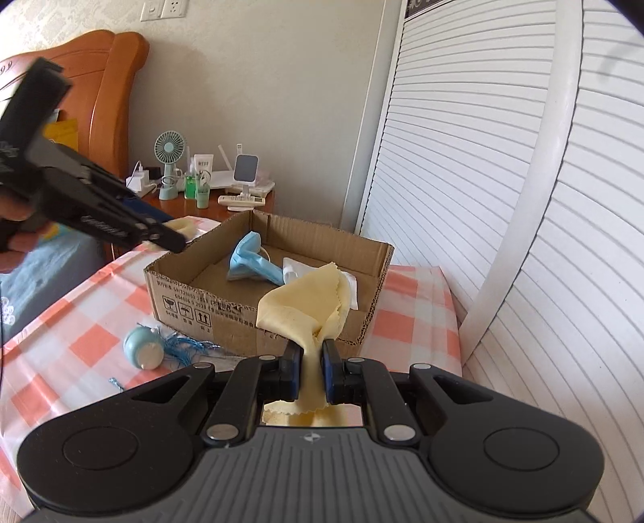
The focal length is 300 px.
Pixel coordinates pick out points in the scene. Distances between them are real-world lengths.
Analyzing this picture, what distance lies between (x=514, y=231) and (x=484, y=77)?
0.320 m

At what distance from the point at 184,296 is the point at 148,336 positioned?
5.8 cm

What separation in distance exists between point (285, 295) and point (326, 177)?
100.5 centimetres

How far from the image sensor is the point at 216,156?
98.1 centimetres

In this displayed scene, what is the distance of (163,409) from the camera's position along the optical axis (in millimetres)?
60

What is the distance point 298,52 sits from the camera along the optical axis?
0.811 m

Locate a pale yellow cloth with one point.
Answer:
[305, 302]

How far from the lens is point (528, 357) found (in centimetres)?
28.7

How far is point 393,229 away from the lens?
83.4 cm

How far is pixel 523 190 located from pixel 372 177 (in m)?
0.752

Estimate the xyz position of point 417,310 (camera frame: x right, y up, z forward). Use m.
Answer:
(0.164, -0.053, 0.443)

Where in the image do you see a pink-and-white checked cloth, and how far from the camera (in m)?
(81, 334), 0.301 m

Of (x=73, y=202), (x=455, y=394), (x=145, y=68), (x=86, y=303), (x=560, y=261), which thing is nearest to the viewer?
(x=455, y=394)

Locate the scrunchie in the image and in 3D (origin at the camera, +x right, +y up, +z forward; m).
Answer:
[185, 228], at (-0.114, 0.043, 0.254)

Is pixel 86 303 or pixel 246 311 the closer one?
pixel 246 311

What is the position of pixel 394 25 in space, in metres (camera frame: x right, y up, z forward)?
(0.286, 0.868, 0.737)

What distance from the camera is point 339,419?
11.7cm

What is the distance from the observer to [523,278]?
31.1 centimetres

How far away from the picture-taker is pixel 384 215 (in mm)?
895

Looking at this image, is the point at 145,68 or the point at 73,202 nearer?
the point at 73,202
